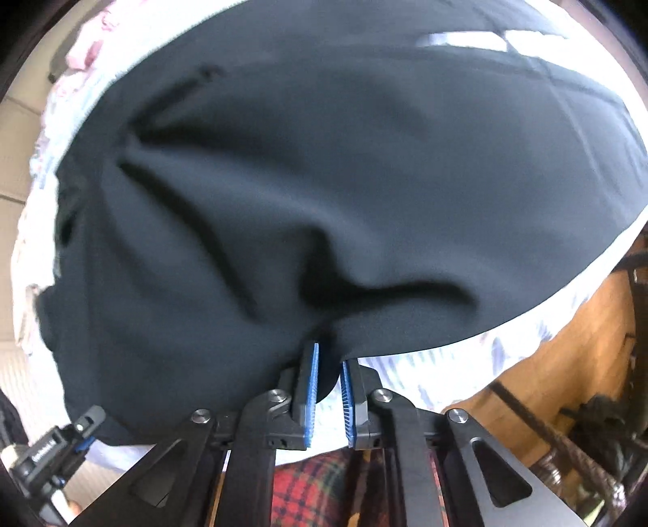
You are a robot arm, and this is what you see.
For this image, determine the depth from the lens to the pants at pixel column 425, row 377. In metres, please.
0.144 m
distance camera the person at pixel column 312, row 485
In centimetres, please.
29.2 cm
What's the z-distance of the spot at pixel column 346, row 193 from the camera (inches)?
5.0 in
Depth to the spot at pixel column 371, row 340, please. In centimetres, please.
12.2 cm
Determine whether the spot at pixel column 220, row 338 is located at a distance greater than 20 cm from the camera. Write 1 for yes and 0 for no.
0
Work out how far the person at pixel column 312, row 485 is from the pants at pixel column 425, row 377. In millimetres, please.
313 mm
